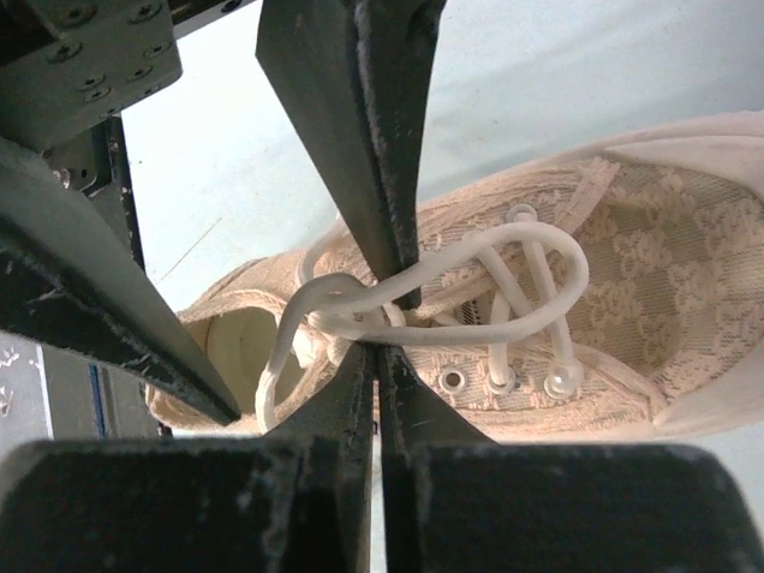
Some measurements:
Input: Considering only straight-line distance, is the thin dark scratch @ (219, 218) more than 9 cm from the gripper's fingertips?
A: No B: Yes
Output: B
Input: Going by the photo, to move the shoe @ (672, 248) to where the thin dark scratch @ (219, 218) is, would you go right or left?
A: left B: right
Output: A
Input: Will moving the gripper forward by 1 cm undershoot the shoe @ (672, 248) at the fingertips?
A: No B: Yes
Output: B
